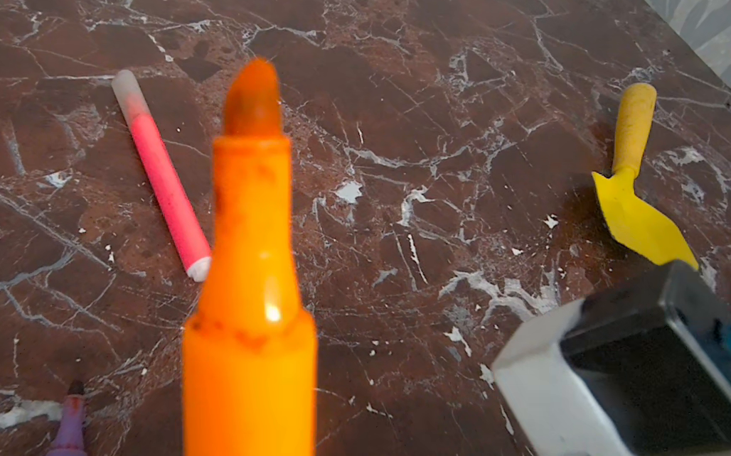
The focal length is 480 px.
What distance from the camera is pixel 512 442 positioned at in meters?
0.267

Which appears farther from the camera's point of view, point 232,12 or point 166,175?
point 232,12

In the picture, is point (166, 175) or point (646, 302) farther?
point (166, 175)

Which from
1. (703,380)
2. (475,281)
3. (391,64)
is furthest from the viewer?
(391,64)

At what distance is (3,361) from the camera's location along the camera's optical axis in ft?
0.555

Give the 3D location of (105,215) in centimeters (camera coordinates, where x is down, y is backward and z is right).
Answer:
(-0.6, -22.2, -13.3)

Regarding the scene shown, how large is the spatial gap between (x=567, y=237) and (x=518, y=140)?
87 mm

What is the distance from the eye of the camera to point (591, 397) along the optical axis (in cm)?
12.5

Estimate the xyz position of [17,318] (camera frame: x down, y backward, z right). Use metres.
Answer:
(0.037, -0.179, -0.150)

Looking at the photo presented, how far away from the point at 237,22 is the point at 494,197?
225mm

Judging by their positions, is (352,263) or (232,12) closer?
(352,263)

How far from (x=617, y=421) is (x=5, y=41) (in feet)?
1.090

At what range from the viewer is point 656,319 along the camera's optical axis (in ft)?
0.381

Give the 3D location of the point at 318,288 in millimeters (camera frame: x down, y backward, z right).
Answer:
(30, -261, -28)

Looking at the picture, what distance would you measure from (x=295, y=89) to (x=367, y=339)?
6.93 inches

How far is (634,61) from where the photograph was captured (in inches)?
24.02

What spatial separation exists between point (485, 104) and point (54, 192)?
343 millimetres

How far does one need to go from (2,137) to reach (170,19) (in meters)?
0.152

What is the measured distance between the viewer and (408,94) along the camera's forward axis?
396 mm

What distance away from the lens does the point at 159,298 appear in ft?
0.704

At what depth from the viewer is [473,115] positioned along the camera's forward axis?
1.369 feet

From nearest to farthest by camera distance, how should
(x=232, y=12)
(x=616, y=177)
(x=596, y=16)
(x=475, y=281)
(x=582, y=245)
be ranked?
(x=475, y=281), (x=232, y=12), (x=582, y=245), (x=616, y=177), (x=596, y=16)

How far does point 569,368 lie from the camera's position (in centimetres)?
12.4
